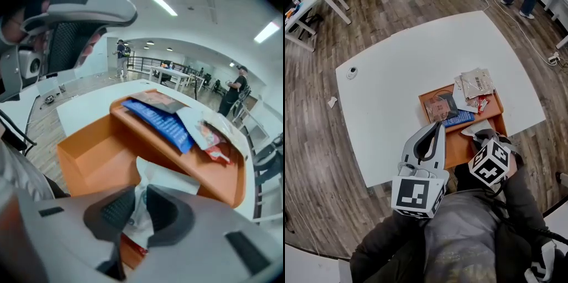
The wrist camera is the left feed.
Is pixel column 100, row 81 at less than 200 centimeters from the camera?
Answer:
no
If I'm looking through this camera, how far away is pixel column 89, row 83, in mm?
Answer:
2590 millimeters
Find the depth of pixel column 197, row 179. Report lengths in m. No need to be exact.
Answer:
0.08 meters
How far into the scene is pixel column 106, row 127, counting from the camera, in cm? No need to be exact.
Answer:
15 centimeters
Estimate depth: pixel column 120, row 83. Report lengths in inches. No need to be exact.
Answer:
17 inches
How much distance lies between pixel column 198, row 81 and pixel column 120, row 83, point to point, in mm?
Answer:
5138 millimeters
